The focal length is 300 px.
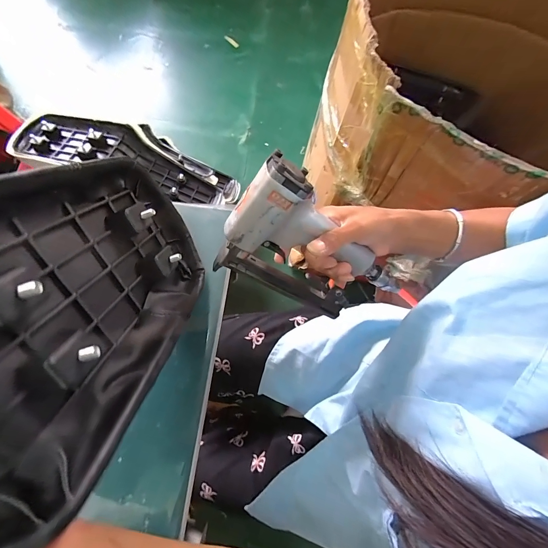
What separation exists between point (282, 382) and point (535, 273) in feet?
1.23

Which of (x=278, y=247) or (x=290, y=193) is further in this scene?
(x=278, y=247)

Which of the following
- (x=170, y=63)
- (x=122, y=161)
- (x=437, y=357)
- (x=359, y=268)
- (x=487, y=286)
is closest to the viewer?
(x=487, y=286)

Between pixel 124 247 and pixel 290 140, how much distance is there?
1.30 m

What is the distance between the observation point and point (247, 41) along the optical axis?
59.82 inches

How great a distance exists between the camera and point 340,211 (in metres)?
0.32

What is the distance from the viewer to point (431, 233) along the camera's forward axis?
0.34m

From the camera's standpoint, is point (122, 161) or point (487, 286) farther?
point (122, 161)

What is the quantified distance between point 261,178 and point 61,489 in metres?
0.24

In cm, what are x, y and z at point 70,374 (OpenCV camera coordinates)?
(-11.9, 5.9, 17.8)

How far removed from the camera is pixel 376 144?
19.51 inches

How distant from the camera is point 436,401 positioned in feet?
0.85

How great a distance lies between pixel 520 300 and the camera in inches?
8.58

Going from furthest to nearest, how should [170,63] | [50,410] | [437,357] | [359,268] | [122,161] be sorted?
[170,63]
[359,268]
[122,161]
[437,357]
[50,410]

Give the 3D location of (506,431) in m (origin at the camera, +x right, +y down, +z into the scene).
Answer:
(0.156, 0.105, 0.203)

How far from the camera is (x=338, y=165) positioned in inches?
24.84

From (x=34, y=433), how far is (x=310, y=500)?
0.41m

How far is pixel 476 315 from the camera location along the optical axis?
0.24 meters

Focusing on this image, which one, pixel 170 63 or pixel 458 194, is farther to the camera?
pixel 170 63

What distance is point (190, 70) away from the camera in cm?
154.3

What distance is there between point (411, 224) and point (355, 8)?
0.38 m

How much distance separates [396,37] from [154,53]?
1233mm

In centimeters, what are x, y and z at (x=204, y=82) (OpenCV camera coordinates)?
(-35.6, -98.8, 155.8)
